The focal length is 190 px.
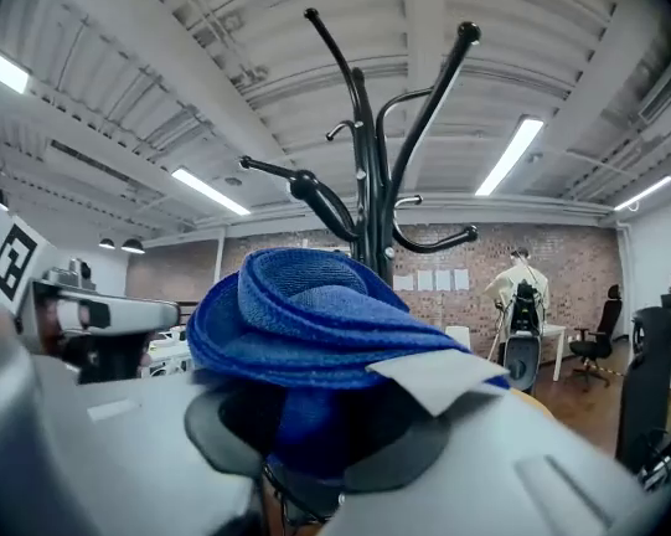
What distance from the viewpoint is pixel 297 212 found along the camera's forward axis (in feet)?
9.25

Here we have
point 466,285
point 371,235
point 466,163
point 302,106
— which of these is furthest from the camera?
point 466,285

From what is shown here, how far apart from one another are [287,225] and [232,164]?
1324 mm

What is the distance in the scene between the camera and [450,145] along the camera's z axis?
1.70 meters

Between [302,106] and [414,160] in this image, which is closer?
[302,106]

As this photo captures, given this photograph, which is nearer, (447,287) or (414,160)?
(414,160)

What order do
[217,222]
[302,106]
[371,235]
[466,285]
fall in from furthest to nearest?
[217,222]
[466,285]
[302,106]
[371,235]

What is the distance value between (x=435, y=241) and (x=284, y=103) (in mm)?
2468

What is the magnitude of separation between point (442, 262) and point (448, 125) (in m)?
1.68

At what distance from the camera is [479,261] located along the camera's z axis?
7.503 feet

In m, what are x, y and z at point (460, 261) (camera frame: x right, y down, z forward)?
(1.740, -0.082, 2.358)

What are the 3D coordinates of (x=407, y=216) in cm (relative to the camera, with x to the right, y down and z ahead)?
(105.8, -74.5, 260.4)

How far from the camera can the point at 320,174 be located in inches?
94.81

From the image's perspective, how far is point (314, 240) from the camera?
9.614 ft

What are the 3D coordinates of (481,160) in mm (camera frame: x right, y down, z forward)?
(1849, -1309, 1818)

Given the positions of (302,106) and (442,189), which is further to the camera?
(442,189)

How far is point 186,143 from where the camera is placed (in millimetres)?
1529

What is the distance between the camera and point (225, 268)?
3272mm

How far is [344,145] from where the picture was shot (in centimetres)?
184.6

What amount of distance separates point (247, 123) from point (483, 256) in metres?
3.21

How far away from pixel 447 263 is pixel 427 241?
415 mm

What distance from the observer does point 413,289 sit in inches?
97.11

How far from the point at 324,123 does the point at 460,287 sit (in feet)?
8.45
